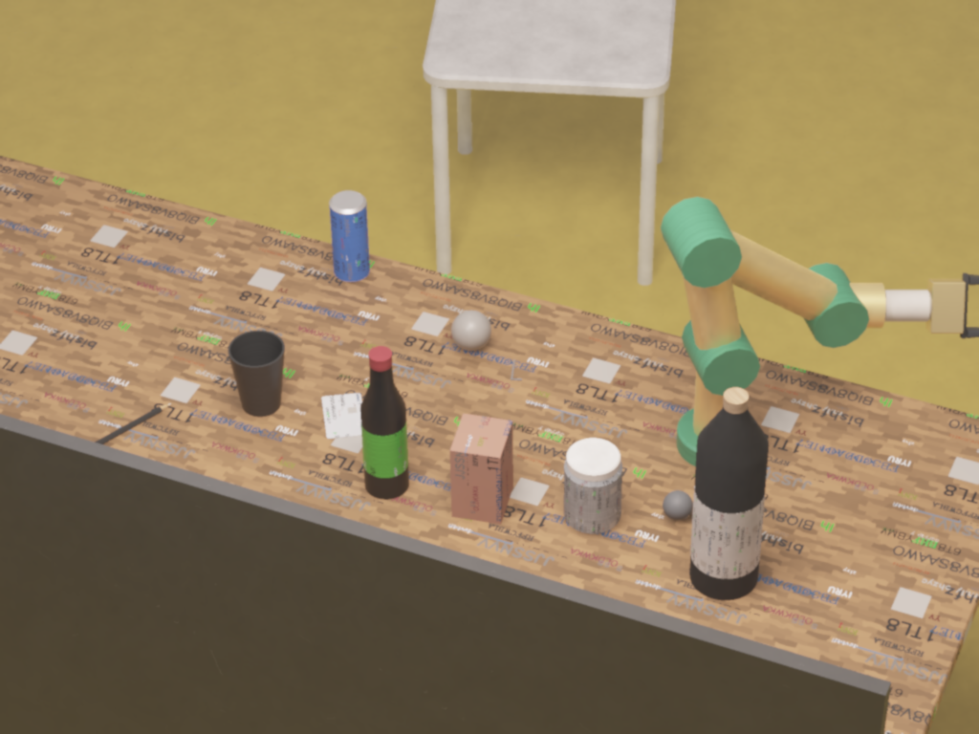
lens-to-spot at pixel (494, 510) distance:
11.2 feet.
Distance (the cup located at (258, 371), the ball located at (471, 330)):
1.0 feet.
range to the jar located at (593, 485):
11.0 feet.
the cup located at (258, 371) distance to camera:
11.5 feet.
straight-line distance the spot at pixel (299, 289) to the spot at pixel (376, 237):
4.1 feet.
